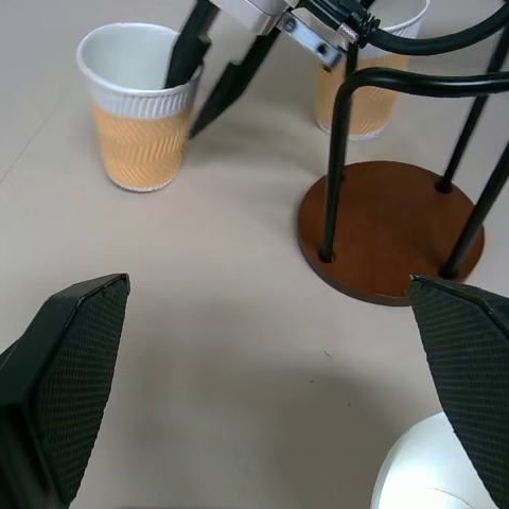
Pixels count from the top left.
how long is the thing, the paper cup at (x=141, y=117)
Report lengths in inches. I'd guess 4.0 in.
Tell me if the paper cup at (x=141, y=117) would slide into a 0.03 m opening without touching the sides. No
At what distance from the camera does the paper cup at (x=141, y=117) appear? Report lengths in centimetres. It's about 24.1 cm away.
